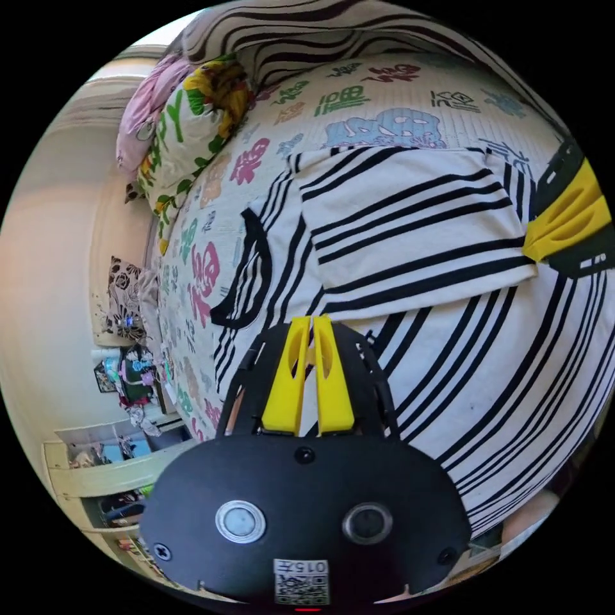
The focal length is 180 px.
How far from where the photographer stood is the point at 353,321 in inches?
9.16

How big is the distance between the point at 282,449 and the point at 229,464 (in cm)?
1.8

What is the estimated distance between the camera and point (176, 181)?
0.651 metres

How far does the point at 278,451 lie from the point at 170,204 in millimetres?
1260

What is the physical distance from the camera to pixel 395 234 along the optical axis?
0.610ft

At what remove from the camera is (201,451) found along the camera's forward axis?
0.044 m

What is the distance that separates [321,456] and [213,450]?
36 mm

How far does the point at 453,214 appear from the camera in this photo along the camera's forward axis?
0.141 m

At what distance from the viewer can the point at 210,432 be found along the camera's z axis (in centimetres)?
67.8

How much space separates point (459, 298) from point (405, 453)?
17.7 cm

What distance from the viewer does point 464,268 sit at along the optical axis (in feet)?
0.473

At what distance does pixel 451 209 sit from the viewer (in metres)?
0.141

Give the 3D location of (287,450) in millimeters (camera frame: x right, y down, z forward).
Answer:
(-7, 43, 48)

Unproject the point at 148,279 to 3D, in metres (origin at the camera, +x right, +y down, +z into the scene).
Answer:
(-1.245, -0.268, 1.045)

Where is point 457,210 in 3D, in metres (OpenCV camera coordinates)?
(0.161, -0.114, 0.137)

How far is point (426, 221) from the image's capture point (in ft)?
0.531

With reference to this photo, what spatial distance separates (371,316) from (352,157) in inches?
8.73

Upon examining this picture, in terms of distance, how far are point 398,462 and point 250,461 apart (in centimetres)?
4.7
